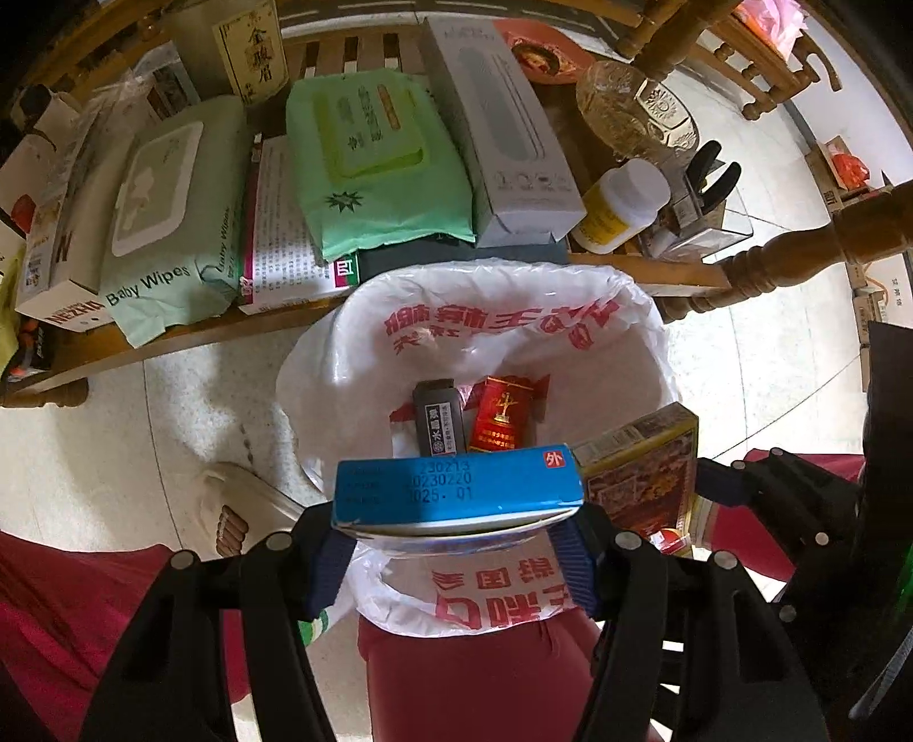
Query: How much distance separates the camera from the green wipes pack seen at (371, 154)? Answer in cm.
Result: 17.1 cm
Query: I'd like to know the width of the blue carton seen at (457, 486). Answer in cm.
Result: 2.0 cm
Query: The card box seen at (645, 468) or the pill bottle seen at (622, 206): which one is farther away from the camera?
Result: the pill bottle
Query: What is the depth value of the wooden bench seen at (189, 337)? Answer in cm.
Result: 21.0 cm
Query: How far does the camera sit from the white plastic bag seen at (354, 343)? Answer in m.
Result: 0.193 m
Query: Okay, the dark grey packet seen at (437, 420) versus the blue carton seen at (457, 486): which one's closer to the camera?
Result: the blue carton
